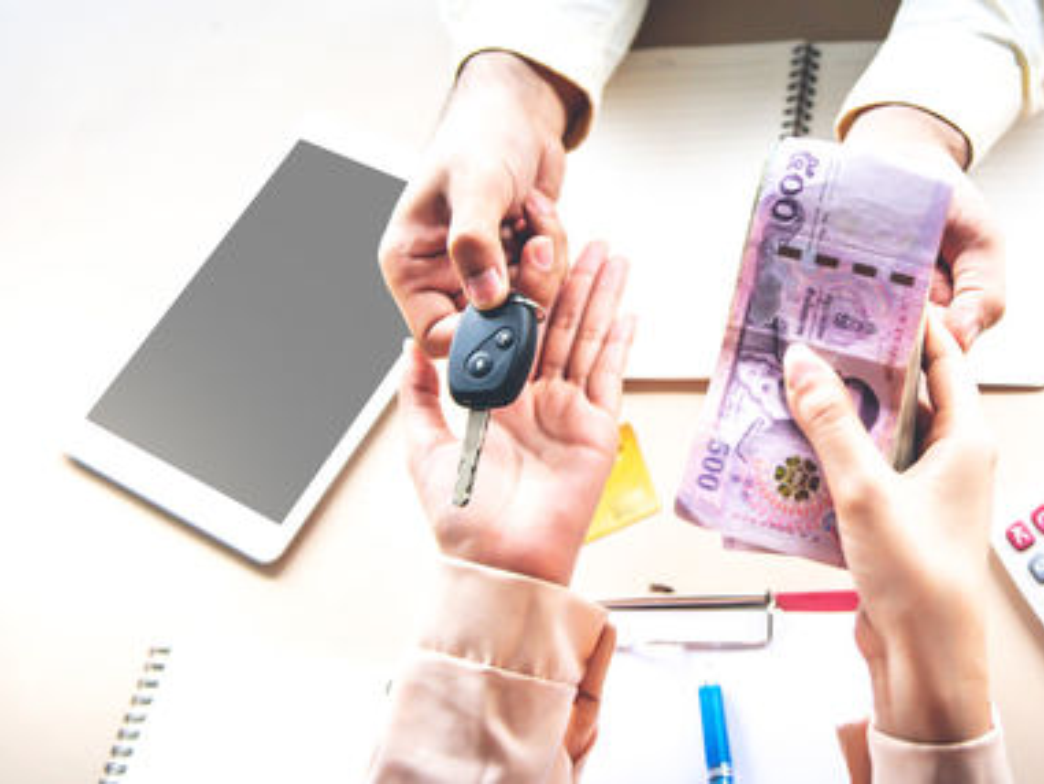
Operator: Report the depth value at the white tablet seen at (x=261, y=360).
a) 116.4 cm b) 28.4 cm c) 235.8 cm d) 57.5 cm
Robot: d
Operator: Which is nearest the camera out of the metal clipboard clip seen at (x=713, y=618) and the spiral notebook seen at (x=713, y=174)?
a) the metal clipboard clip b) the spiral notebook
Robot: a
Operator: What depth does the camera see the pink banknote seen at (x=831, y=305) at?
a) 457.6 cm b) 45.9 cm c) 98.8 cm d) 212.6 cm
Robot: b
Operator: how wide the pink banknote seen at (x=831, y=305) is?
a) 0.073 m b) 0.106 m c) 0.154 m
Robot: a
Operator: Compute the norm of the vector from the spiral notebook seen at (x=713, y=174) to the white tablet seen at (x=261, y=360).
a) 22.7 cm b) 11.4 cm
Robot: a
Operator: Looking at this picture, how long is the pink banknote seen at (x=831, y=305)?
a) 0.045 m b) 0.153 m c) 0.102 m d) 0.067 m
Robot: b
